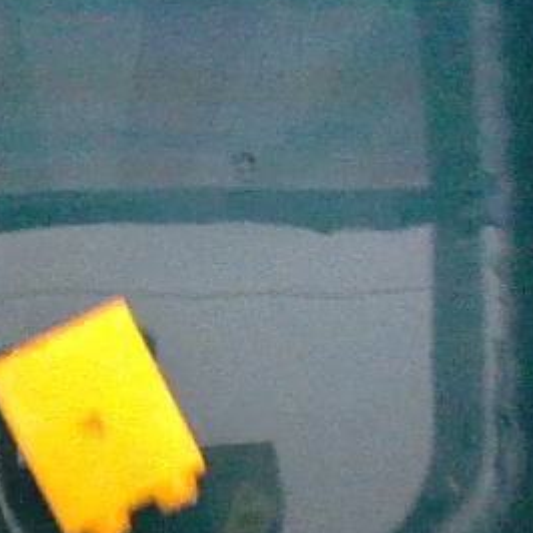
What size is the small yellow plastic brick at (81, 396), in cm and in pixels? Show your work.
True span ≈ 4.0 cm
Opposite edges: (50, 333), (138, 508)
Span in the image = √((138 - 50)² + (508 - 333)²) = 196 px
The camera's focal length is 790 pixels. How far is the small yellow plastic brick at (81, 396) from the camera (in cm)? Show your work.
Distance = focal length × true span / span in the image = 790 × 4.0 / 196 = 16.1 cm
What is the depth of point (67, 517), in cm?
15.7
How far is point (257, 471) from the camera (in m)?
0.194
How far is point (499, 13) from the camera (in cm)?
20.2
